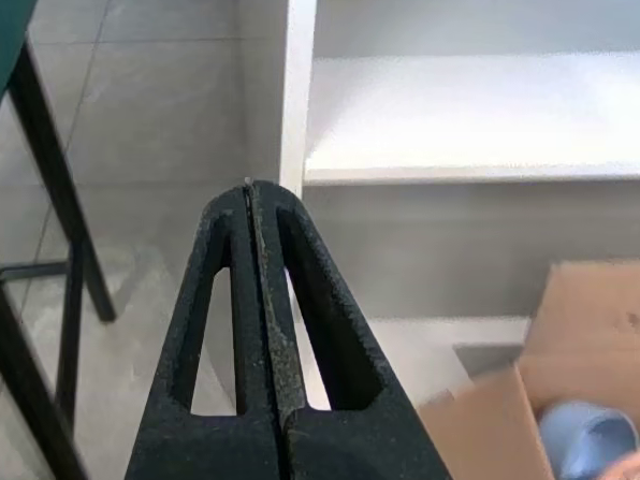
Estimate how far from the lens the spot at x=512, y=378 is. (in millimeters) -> 713 millimeters.
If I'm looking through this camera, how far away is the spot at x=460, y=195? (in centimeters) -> 105.1 centimeters.
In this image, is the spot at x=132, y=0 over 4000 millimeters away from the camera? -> No.
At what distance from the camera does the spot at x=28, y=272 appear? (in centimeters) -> 89.7 centimeters.
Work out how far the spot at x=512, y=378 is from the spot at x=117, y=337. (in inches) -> 21.6 inches.
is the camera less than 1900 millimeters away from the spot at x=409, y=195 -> Yes.
